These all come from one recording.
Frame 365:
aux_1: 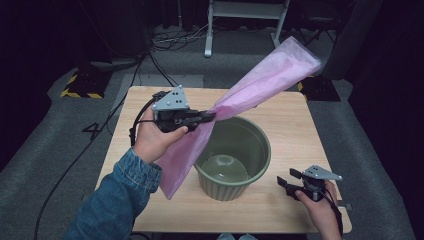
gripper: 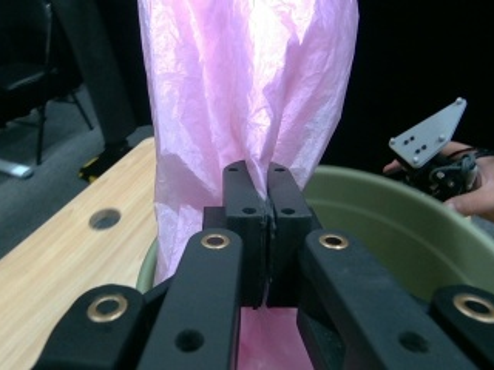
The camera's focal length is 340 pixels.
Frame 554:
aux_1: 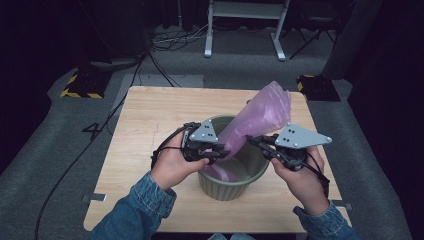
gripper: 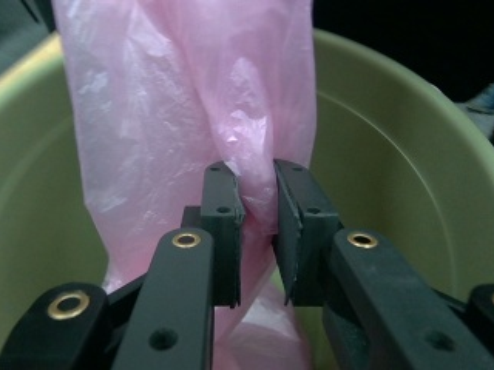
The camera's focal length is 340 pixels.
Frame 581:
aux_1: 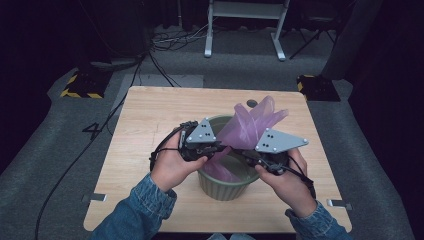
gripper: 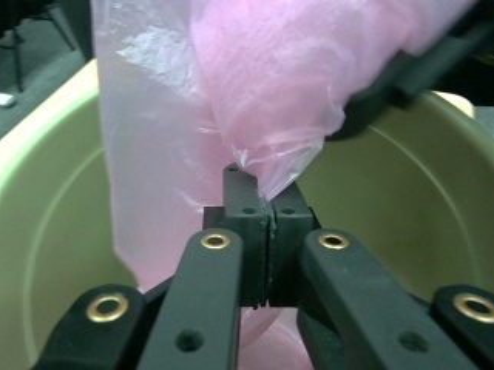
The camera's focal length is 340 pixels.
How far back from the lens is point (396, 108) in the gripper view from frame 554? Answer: Relative to the camera, point (396, 108) in the gripper view from frame 554 sits at a depth of 0.17 metres.
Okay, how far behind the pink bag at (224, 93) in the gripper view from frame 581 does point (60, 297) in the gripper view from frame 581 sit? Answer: The distance from the camera to point (60, 297) in the gripper view from frame 581 exceeds that to the pink bag at (224, 93) in the gripper view from frame 581 by 0.06 metres.
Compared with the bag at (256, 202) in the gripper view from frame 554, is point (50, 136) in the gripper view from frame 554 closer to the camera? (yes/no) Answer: no
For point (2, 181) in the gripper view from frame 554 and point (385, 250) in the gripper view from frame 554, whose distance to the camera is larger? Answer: Measured from the camera, the farther of point (2, 181) in the gripper view from frame 554 and point (385, 250) in the gripper view from frame 554 is point (2, 181) in the gripper view from frame 554.
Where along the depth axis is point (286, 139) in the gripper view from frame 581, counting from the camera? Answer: Seen from the camera, point (286, 139) in the gripper view from frame 581 lies at a depth of 0.09 metres.
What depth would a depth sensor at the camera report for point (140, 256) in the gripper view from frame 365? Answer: From the lens, point (140, 256) in the gripper view from frame 365 is about 0.45 metres away.
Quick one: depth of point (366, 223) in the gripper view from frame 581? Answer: Point (366, 223) in the gripper view from frame 581 lies at roughly 0.21 metres from the camera.
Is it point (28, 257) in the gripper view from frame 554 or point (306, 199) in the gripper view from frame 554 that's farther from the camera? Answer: Of point (28, 257) in the gripper view from frame 554 and point (306, 199) in the gripper view from frame 554, the one farther from the camera is point (28, 257) in the gripper view from frame 554.
